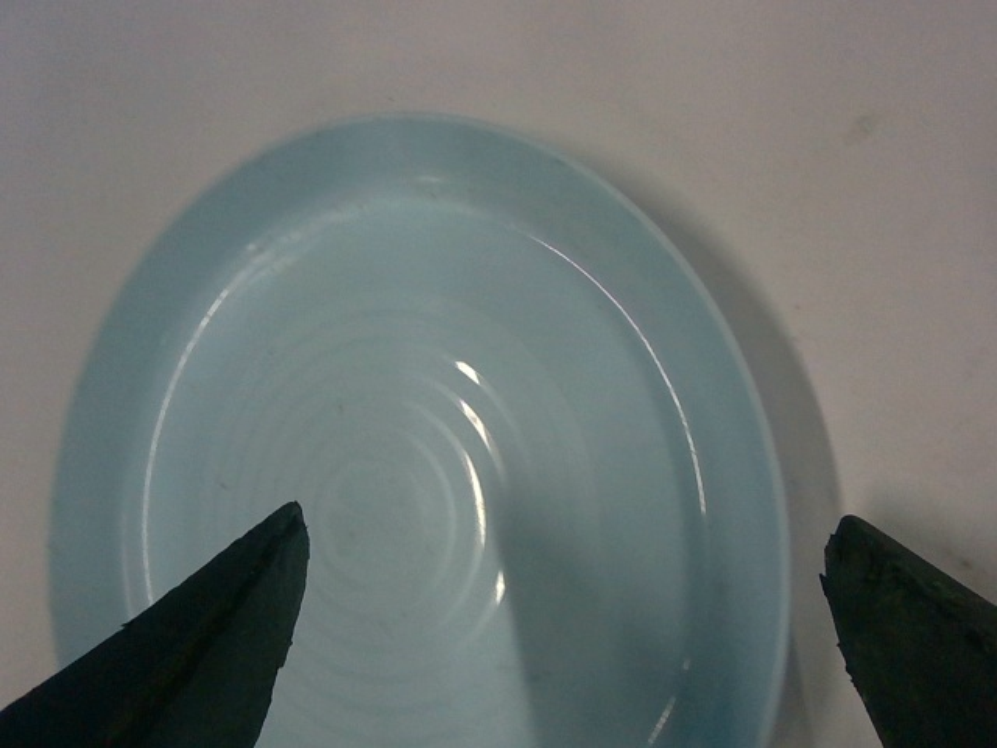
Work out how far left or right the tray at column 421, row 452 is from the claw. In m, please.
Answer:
Left: 0.030m
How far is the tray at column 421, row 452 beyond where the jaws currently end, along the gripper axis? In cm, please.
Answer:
4.1cm
